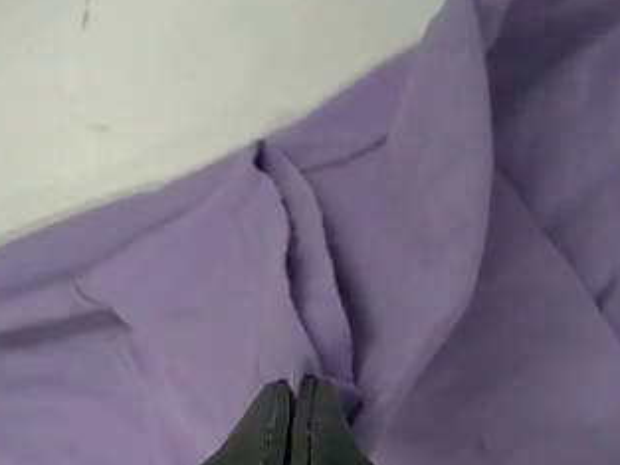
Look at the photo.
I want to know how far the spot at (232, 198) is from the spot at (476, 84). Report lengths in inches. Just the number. 4.3
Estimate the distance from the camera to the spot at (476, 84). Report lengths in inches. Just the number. 10.0
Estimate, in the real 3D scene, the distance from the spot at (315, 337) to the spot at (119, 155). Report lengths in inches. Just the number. 5.4
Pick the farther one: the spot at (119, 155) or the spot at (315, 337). spot at (119, 155)
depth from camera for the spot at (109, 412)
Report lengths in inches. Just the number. 13.9
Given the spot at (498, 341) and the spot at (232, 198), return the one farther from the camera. spot at (232, 198)
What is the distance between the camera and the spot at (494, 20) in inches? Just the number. 10.2
